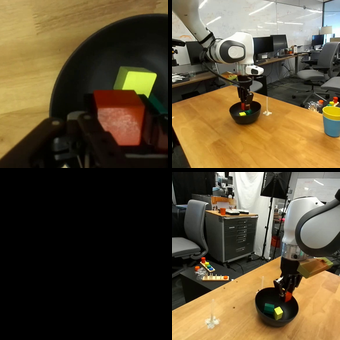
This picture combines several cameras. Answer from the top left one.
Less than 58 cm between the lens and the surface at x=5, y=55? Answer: Yes
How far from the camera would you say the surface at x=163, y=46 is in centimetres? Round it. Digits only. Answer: 22
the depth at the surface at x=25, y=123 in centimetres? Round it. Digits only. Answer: 26
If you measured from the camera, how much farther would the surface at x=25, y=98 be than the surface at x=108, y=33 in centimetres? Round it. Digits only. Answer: 5
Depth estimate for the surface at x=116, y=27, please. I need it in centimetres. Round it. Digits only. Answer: 19
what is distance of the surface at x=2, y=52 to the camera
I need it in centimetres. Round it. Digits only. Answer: 23
